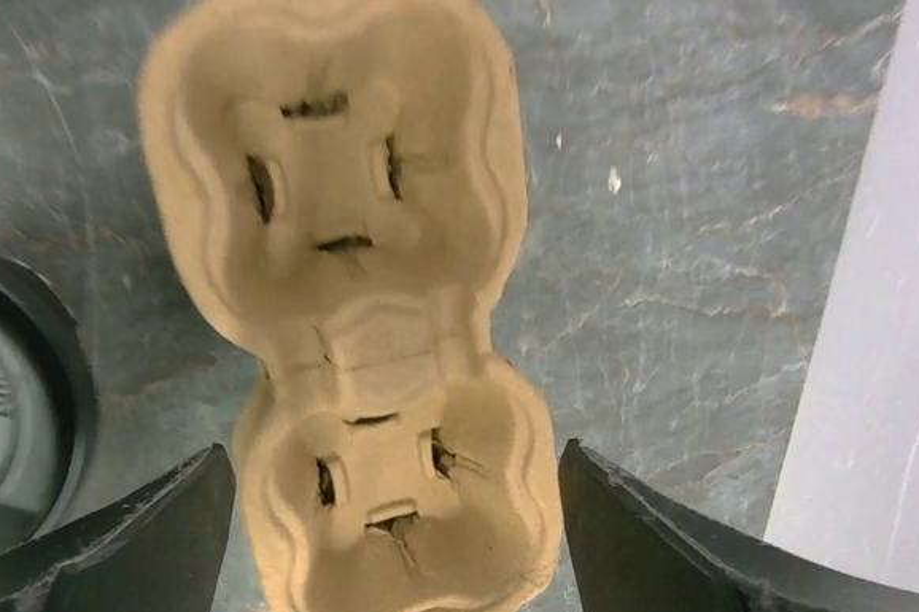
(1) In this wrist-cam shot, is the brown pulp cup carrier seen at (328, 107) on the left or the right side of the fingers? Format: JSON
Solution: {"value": "left"}
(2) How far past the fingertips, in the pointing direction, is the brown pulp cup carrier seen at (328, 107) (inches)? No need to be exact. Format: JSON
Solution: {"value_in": 5}
